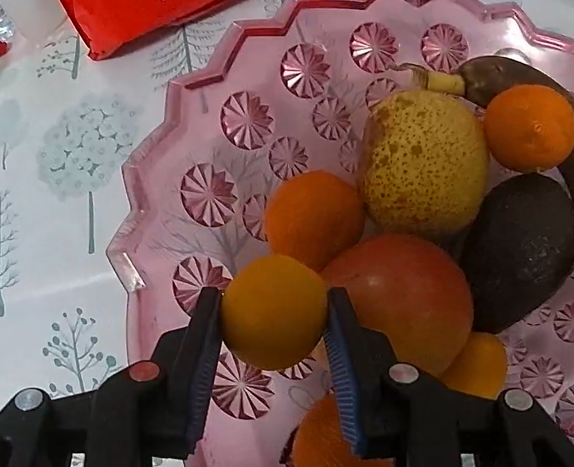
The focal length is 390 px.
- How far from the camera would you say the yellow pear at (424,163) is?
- 146 mm
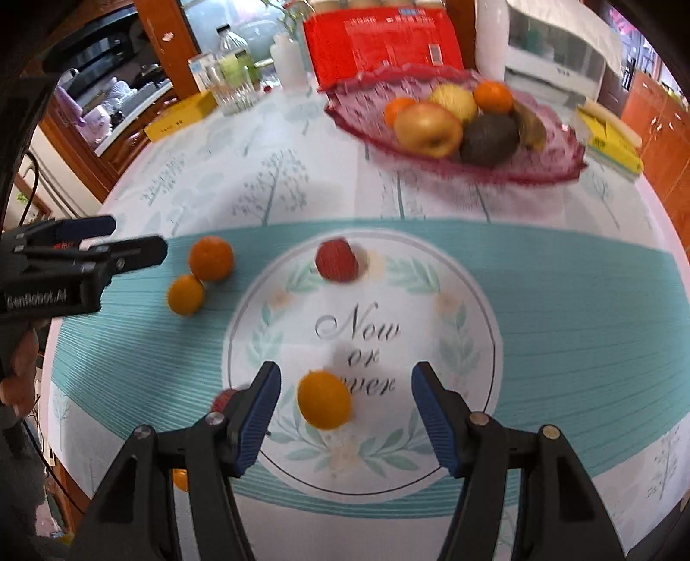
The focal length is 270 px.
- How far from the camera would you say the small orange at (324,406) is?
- 138 mm
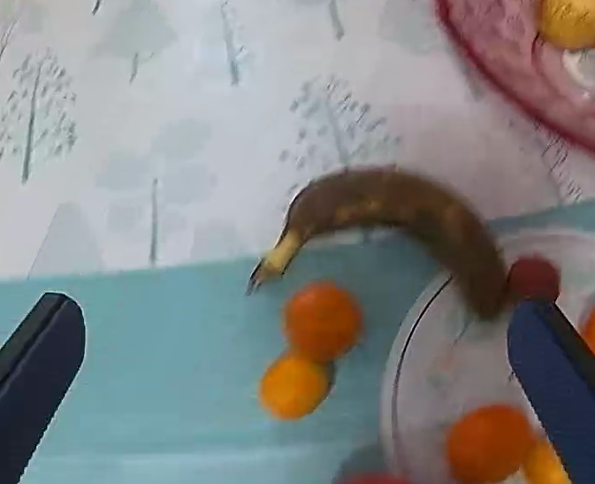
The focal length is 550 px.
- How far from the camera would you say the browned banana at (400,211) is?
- 299 mm
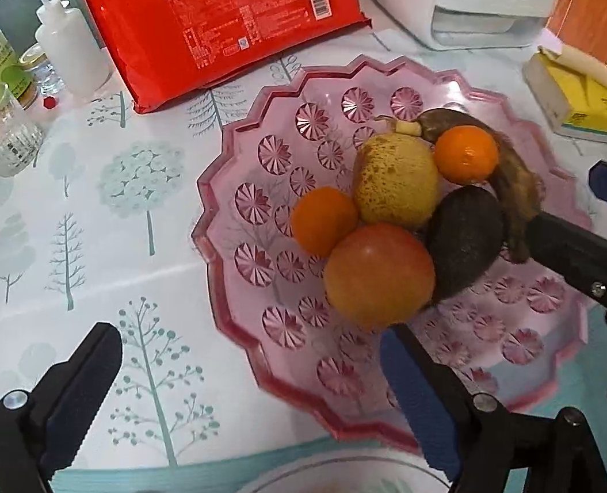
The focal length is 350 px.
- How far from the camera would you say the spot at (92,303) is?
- 244 mm
